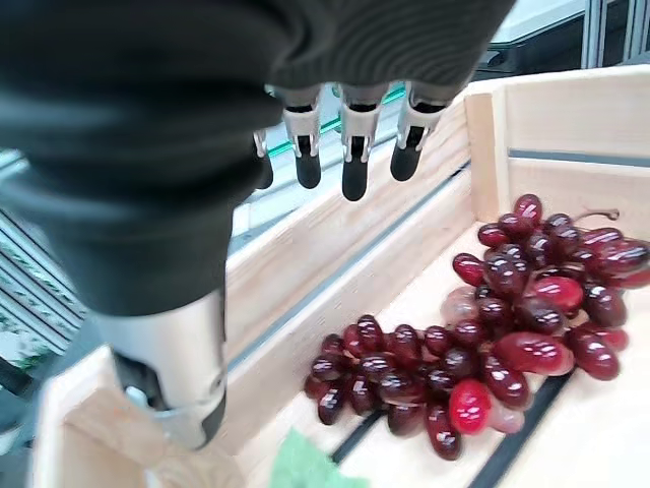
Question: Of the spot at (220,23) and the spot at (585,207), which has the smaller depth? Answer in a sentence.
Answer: It's the spot at (220,23).

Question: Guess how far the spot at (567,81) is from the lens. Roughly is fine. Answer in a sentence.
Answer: The depth is 0.22 meters.

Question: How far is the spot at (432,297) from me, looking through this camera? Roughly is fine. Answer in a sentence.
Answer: It's roughly 0.29 meters from the lens.

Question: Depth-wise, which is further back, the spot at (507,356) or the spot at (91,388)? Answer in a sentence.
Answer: The spot at (507,356) is further away.

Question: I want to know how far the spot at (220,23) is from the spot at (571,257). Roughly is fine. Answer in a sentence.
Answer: The distance is about 0.27 meters.

